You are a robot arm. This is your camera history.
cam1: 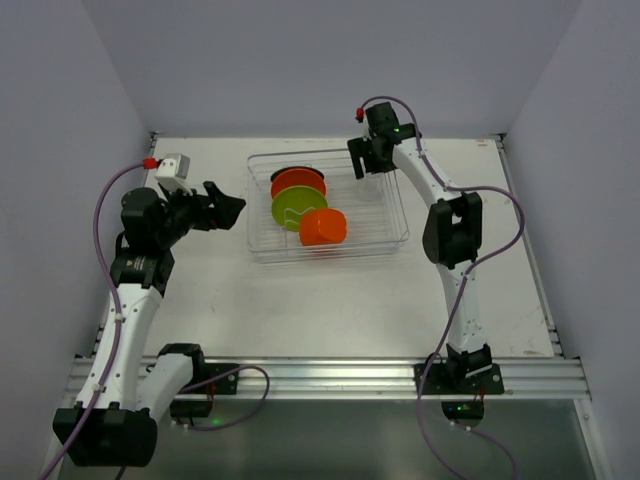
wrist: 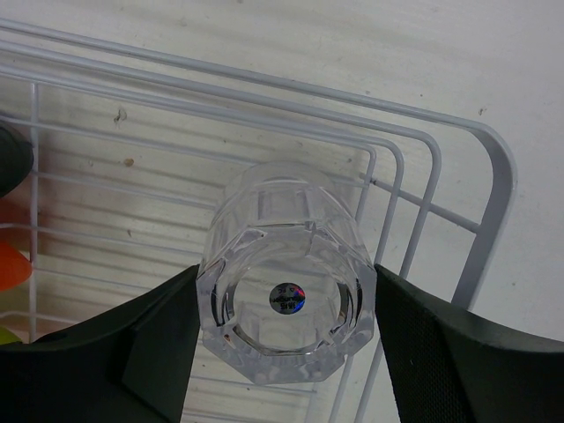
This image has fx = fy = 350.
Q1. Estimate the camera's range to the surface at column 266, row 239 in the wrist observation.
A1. 10.9 centimeters

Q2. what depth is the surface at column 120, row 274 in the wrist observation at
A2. 23.6 centimeters

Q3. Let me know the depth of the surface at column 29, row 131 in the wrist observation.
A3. 20.7 centimeters

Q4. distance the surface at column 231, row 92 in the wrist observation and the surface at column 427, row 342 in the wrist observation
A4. 17.2 centimeters

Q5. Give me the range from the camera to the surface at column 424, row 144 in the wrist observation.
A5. 21.5 centimeters

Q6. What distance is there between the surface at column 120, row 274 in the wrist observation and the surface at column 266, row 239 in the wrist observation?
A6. 17.0 centimeters

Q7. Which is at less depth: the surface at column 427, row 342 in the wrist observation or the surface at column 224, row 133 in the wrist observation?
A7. the surface at column 427, row 342 in the wrist observation

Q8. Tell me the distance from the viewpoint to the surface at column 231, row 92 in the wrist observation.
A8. 20.4 centimeters

